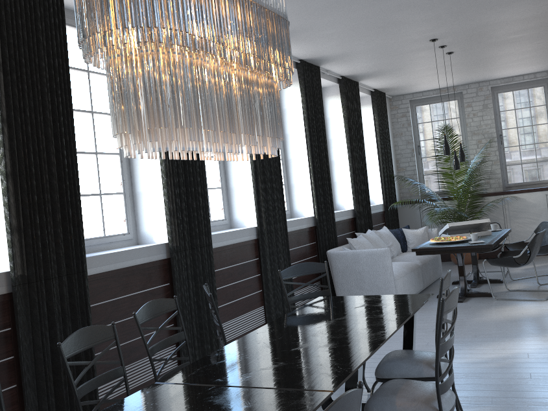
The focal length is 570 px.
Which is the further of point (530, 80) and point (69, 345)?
point (530, 80)

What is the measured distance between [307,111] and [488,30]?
249 centimetres

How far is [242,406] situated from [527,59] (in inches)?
341

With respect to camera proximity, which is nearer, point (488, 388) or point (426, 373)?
point (426, 373)

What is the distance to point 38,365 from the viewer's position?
365cm

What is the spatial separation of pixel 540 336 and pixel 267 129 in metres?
3.83

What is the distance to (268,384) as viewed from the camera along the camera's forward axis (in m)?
2.46

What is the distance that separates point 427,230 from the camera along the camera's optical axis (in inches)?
358

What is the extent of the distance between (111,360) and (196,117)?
2770 millimetres

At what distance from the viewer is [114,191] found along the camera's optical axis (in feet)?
16.3

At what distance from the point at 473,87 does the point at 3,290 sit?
949 centimetres

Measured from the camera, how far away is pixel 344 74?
8.80 m

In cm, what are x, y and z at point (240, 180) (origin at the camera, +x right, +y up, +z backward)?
(-37, 28, -640)

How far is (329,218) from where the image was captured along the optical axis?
7860 millimetres

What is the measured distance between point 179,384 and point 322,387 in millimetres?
684

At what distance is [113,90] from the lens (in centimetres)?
203

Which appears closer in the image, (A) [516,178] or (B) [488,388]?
(B) [488,388]

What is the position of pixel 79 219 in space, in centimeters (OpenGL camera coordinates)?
(-135, -10, -402)

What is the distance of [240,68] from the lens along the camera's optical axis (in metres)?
2.44

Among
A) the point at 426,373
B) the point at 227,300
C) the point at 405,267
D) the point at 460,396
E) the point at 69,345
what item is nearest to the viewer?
the point at 69,345

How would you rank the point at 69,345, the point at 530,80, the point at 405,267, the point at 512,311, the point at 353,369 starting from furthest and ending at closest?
the point at 530,80 → the point at 405,267 → the point at 512,311 → the point at 69,345 → the point at 353,369

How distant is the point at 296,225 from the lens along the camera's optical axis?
7.18m

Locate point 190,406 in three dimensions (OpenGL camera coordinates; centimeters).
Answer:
(-33, -79, -230)
